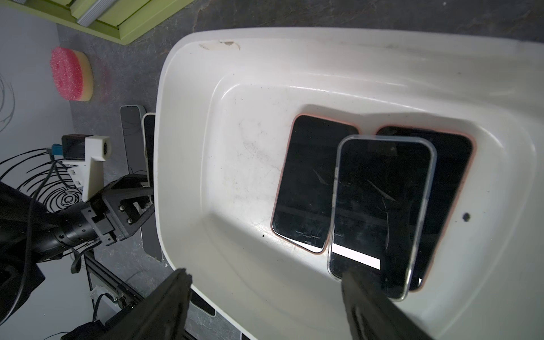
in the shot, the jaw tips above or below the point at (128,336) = Above.
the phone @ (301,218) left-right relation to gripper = Right.
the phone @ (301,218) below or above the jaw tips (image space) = Above.
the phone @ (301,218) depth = 23 centimeters.
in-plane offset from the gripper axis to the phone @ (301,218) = 4 centimeters right / 7 centimeters down.
